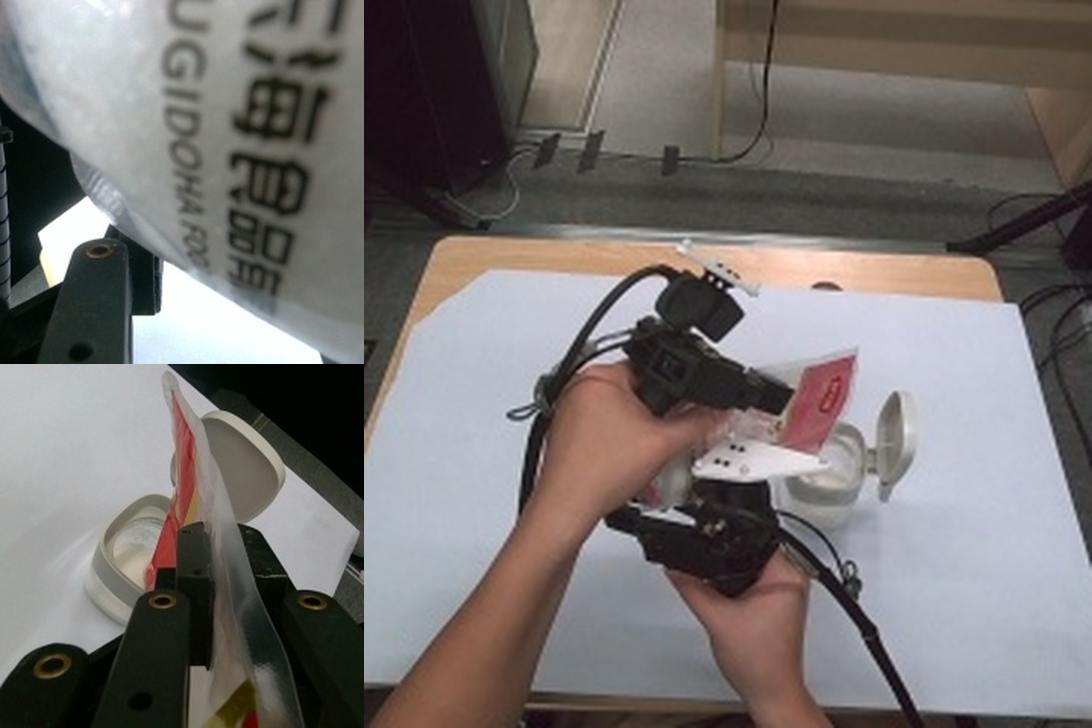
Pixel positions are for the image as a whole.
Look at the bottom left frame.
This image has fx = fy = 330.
**Question:** Tell me the distance from the camera to point (x=333, y=495). Measure in inches. Answer in JSON.
**Answer:** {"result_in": 54}

**Question:** Tell me the distance from the camera to point (x=43, y=464). Measure in inches. Answer in JSON.
**Answer:** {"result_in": 13}

**Question:** Tell me the distance from the camera to point (x=39, y=452). Measure in inches. Answer in JSON.
**Answer:** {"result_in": 13}

**Question:** Tell me the distance from the camera to point (x=99, y=477). Measure in inches. Answer in JSON.
**Answer:** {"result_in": 14}

